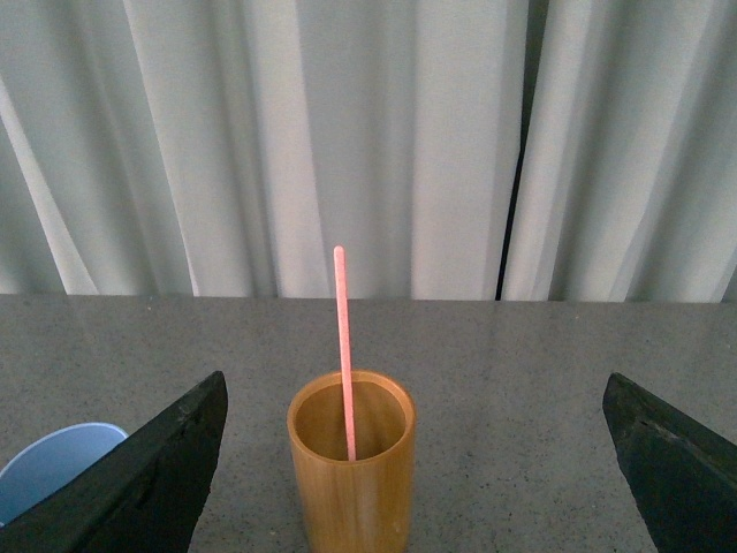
how far between the point at (2, 119) and the point at (58, 27)
Measure in inches. Leave out the unit.
5.0
Distance of the holder at pixel (351, 478) from the lens in inches? Leave out the unit.
10.2
How far into the scene is the point at (253, 25), counting from the camera in inches? Leave out the unit.
19.0
what's the real distance the holder at pixel (351, 478) to the point at (109, 279)
Measure in inches. Leave out the unit.
21.4
